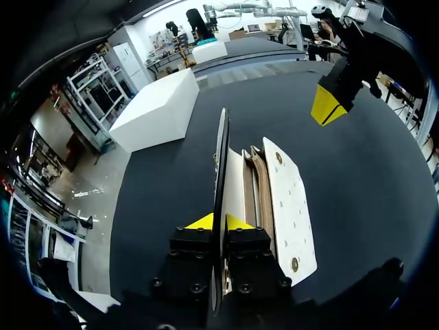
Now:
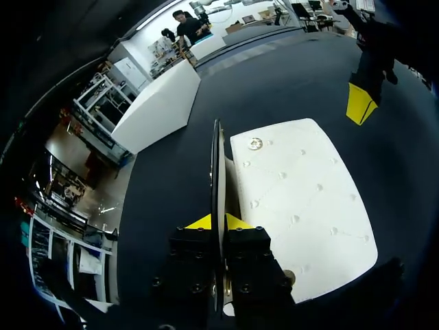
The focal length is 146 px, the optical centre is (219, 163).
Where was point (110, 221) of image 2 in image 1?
[84, 207]
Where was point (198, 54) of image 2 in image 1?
[199, 58]
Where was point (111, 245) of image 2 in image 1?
[85, 233]
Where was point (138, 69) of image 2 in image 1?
[134, 57]
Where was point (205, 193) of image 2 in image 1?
[200, 203]
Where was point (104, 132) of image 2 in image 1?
[91, 116]
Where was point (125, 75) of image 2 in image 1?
[121, 60]
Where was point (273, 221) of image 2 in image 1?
hidden
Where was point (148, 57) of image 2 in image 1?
[147, 46]
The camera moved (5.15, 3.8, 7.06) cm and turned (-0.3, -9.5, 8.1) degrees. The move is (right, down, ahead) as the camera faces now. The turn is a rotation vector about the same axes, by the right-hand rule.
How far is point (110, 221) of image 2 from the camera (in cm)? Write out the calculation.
Match in image 1: (84, 207)
Lens distortion: too large to triangulate
Estimated depth ≈ 204.1 cm
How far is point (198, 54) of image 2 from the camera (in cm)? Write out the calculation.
Match in image 1: (199, 58)
Lens distortion: too large to triangulate
Estimated depth ≈ 112.2 cm
